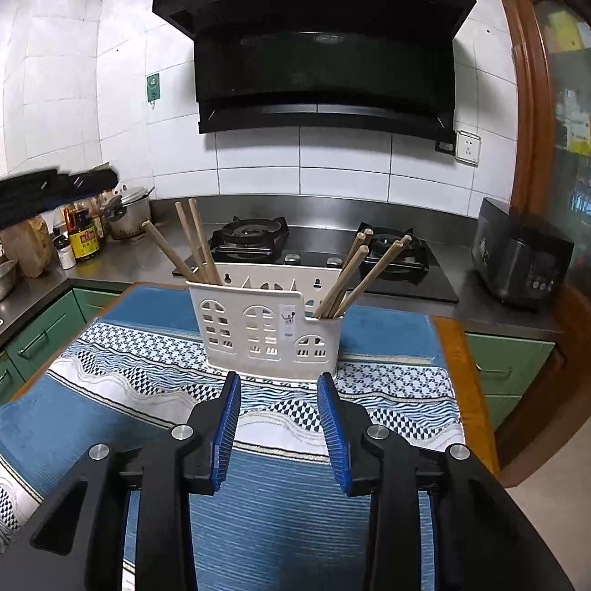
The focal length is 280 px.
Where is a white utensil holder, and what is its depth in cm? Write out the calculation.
Position in the image: (255, 327)
Opposite edges: (197, 319), (341, 324)
Span in pixels = √((341 - 197)² + (324 - 319)²) = 144 px
Actual span ≈ 18.5 cm
Distance from the camera = focal length · actual span / span in pixels = 280 · 18.5 / 144 = 36.0 cm
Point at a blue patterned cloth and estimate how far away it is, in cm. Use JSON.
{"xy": [280, 525], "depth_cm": 21.7}
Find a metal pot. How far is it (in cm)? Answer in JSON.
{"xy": [129, 208], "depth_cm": 96.0}
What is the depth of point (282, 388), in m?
0.374
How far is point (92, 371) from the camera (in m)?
0.390
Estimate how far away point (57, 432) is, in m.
0.287
